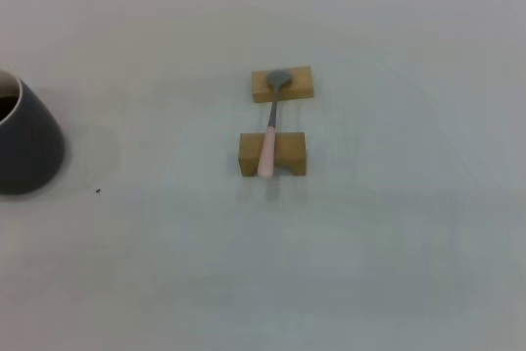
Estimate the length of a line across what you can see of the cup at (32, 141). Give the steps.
Physical span ≈ 8.8 cm
Opposite edges: (32, 91), (32, 191)
Span in pixels = 191 - 91 = 100 px
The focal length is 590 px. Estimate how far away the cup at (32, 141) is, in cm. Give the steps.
Depth = focal length · physical span / span in pixels = 590 · 8.8 / 100 = 51.9 cm
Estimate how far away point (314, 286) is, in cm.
49.5
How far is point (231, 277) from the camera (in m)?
0.499
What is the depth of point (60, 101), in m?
0.589
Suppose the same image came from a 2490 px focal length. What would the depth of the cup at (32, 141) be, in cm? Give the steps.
Depth = focal length · physical span / span in pixels = 2490 · 8.8 / 100 = 219.1 cm
